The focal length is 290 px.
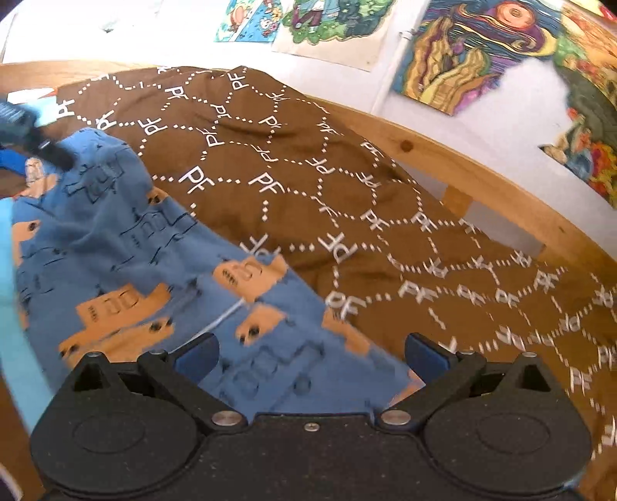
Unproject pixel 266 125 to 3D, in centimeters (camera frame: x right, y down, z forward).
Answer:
(-6.4, -19.6, 36.5)

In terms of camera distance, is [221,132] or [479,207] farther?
[479,207]

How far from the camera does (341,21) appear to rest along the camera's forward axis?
450 millimetres

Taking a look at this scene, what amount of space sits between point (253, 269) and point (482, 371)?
19.6cm

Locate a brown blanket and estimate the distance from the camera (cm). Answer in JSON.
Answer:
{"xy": [300, 173], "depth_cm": 34.8}

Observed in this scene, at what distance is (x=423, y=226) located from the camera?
36.9 cm

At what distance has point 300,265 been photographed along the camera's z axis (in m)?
0.267

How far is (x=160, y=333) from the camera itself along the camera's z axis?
168 millimetres

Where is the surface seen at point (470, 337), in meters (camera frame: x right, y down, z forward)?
(0.130, 0.059, 0.207)

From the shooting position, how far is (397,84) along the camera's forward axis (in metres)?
0.451

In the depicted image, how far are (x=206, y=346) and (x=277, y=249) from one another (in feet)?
0.551

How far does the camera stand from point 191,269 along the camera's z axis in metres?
0.219

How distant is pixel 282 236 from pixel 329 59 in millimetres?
469

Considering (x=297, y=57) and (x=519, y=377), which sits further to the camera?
(x=297, y=57)

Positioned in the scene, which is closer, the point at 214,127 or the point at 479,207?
the point at 214,127

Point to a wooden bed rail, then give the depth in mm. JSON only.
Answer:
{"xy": [443, 154], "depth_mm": 397}

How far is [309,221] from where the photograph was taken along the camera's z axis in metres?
0.289

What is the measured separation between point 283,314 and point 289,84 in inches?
22.47

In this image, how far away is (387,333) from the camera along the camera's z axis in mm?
213
